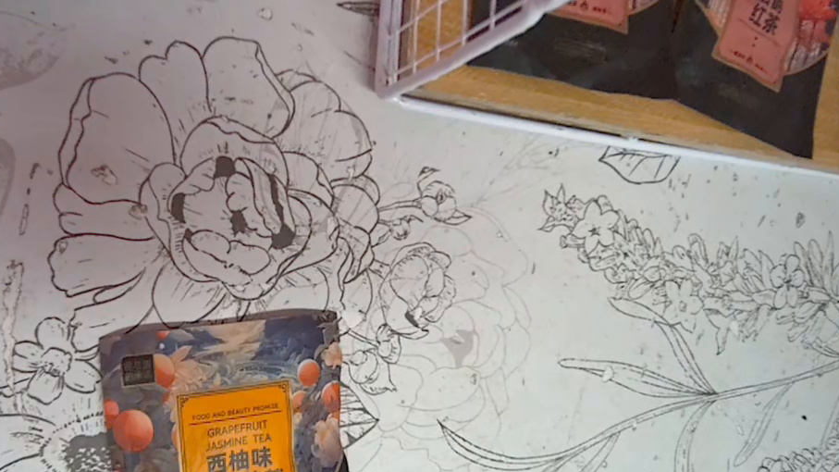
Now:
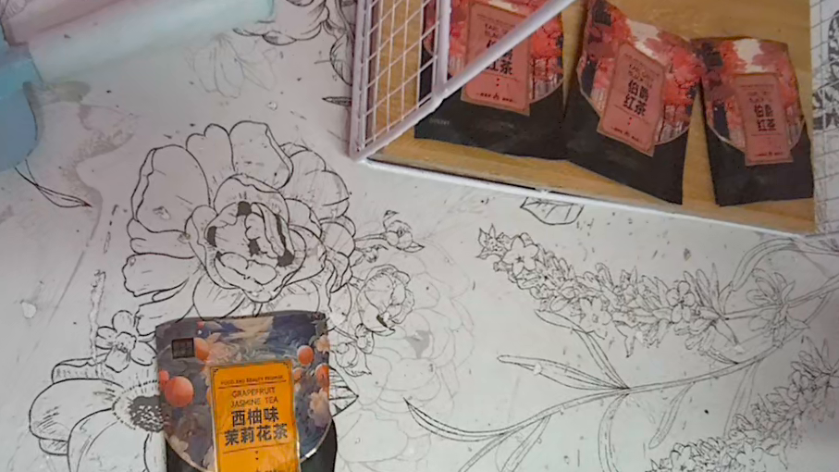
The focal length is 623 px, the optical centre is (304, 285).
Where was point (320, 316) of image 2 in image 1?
[329, 317]
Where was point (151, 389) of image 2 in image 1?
[94, 425]
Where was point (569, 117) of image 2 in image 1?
[678, 36]
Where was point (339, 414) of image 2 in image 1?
[353, 444]
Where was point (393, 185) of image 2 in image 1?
[433, 132]
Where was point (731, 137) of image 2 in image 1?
out of view
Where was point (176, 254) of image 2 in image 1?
[127, 234]
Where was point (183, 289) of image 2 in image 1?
[138, 284]
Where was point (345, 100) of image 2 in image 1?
[370, 7]
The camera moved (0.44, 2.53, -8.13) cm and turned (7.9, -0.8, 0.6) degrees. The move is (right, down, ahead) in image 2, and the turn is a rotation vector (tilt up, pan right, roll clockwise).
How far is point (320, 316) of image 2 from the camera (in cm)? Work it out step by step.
In image 1: (329, 317)
Lens distortion: small
With the camera's turn undone = (329, 317) rotated by (-7.9, 0.8, -0.6) degrees = (339, 404)
Shift in y = 404 - 316 = 88 px
Pixels from centre = 404 - 285 = 119 px
Depth = (focal length * move down - pixels from centre * move ahead) / shift = (623 * 2.53 - 119 * (-8.13)) / 88 = (1576.19 - (-967.47)) / 88 = 2543.66 / 88 = 28.9 cm
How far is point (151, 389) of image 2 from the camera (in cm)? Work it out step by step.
In image 1: (94, 425)
Lens distortion: small, but non-square pixels can throw off triangulation
Estimated depth: about 26.5 cm
